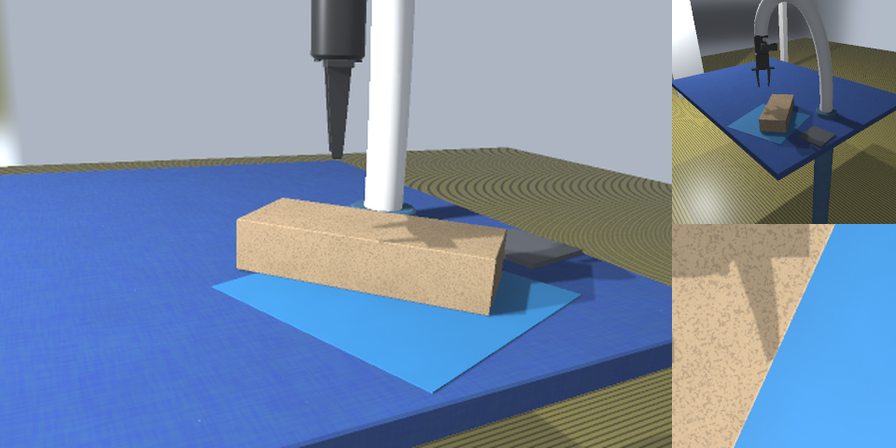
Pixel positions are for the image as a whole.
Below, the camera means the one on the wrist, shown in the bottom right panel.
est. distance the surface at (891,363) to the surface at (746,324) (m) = 0.099
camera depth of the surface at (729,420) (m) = 0.241
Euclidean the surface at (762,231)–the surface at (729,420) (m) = 0.081
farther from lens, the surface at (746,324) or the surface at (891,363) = surface at (891,363)
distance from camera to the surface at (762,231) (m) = 0.240
